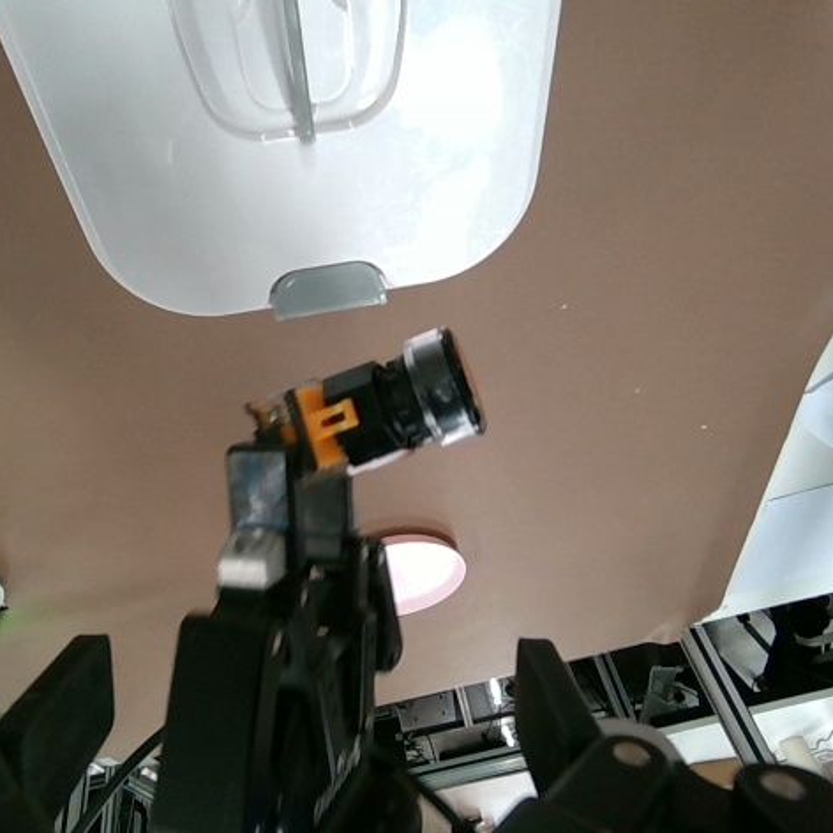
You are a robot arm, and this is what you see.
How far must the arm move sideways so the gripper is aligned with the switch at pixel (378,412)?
Just about 1.8cm to the right.

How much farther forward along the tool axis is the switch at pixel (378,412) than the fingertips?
It's 8.9cm.

